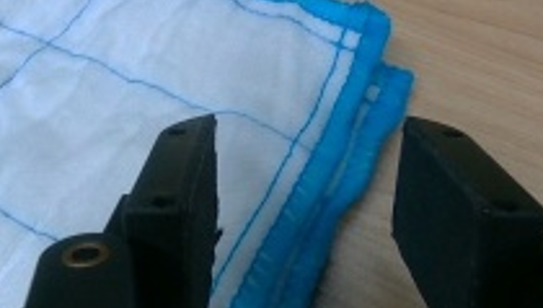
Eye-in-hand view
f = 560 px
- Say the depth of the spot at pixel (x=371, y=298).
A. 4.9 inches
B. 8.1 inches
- A
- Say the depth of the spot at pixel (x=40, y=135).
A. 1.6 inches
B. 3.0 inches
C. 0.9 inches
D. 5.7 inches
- D
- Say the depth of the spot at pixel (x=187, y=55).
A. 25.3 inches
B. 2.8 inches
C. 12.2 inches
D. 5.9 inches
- D
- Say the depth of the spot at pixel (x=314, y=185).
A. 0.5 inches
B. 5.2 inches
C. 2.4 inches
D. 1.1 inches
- B
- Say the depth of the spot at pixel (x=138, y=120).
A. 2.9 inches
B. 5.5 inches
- B
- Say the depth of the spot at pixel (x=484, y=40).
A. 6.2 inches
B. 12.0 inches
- A
